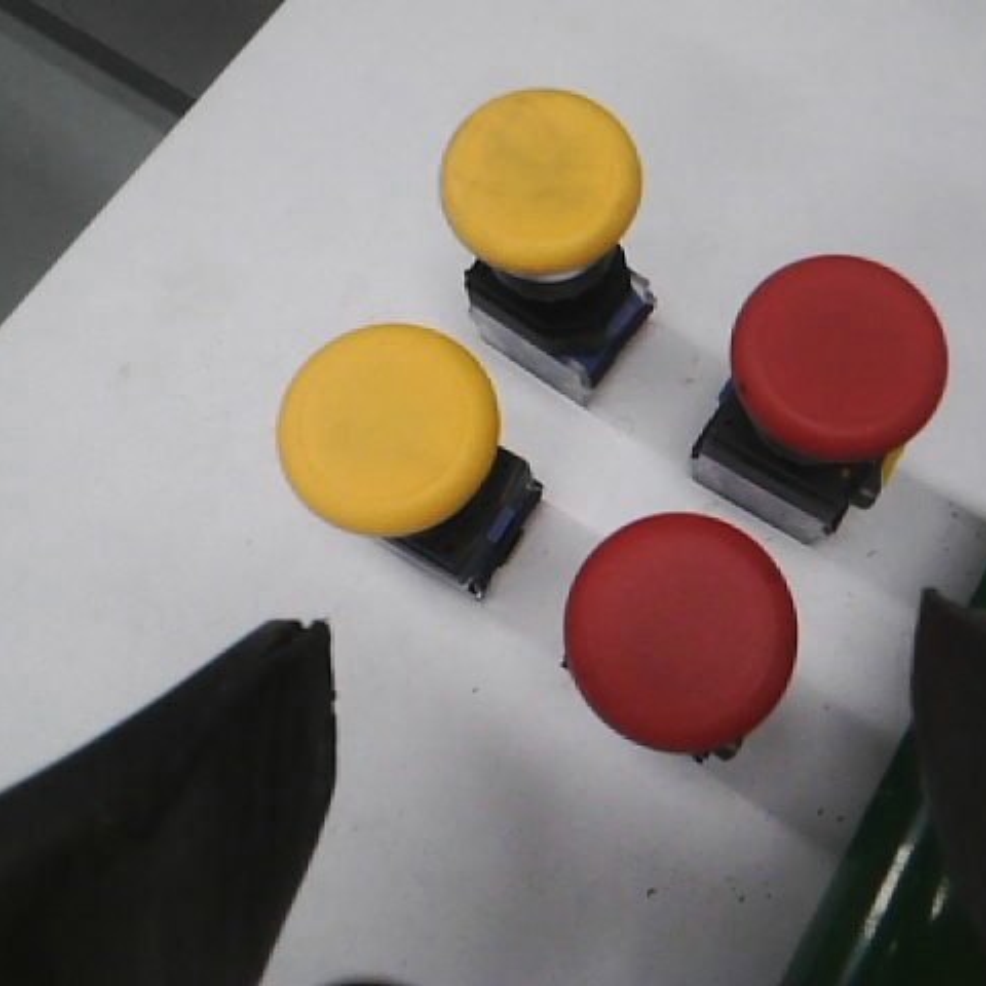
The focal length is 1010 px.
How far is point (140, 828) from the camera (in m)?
0.072
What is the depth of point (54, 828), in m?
0.067
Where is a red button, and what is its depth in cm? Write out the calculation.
Pixel: (683, 625)
Edges: (680, 514), (680, 750)
Size in the image = 750 - 514 = 236 px
Real size ≈ 3.7 cm
Distance = focal length * real size / size in the image = 1010 * 3.7 / 236 = 15.8 cm
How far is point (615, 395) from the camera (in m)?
0.253
